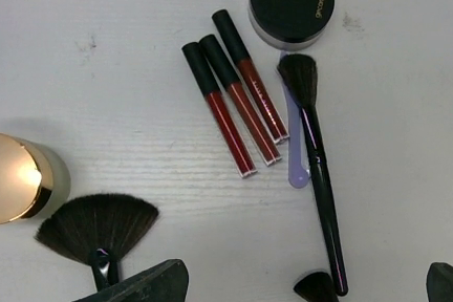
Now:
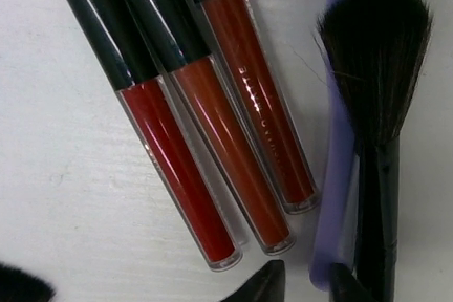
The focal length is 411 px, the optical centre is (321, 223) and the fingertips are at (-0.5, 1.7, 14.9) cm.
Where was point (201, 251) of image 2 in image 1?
[237, 170]
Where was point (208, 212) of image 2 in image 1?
[241, 148]
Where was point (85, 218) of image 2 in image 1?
[181, 163]
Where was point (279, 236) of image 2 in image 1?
[272, 156]
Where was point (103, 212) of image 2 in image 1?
[189, 160]
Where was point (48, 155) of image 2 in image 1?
[167, 134]
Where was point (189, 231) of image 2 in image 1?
[233, 158]
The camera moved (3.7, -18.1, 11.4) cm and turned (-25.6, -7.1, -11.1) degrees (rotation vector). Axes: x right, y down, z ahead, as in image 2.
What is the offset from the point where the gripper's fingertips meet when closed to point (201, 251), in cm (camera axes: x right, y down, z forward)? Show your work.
Same point in image 1: (237, 170)
Lens distortion: small
Without the rotation = (237, 170) rotated by (25.6, 7.1, 11.1) degrees = (313, -53)
Parallax in y = -53 - 251 = -304 px
Pixels from centre = -53 - 223 = -276 px
Depth = (focal length · move down - pixels from centre · move ahead) / parallax = (411 · (-18.1) - (-276) · 11.4) / (-304) = (-7439.1 - (-3146.4)) / (-304) = -4292.7 / (-304) = 14.1 cm
Right of the camera = (x - centre x) · depth / focal length = (201 - 321) · 14.1 / 411 = -4.1 cm
Down from the camera = (y - centre y) · depth / focal length = (251 - 223) · 14.1 / 411 = 1.0 cm
Offset = (right, down, depth) - fingertips = (-4.1, 1.0, 14.1) - (-0.5, 1.7, 14.9) = (-3.6, -0.7, -0.8) cm
Would closing now pinch that exact spot? maybe
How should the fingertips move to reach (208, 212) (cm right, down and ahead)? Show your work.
Same point in image 1: (241, 148)
Lens distortion: small
Without the rotation = (241, 148) rotated by (25.6, 7.1, 11.1) degrees = (321, -84)
Parallax in y = -84 - 212 = -296 px
Pixels from centre = -84 - 223 = -307 px
Depth = (focal length · move down - pixels from centre · move ahead) / parallax = (411 · (-18.1) - (-307) · 11.4) / (-296) = (-7439.1 - (-3499.8)) / (-296) = -3939.3 / (-296) = 13.3 cm
Right of the camera = (x - centre x) · depth / focal length = (208 - 321) · 13.3 / 411 = -3.7 cm
Down from the camera = (y - centre y) · depth / focal length = (212 - 223) · 13.3 / 411 = -0.4 cm
Offset = (right, down, depth) - fingertips = (-3.7, -0.4, 13.3) - (-0.5, 1.7, 14.9) = (-3.2, -2.1, -1.6) cm
Would closing now pinch that exact spot? no
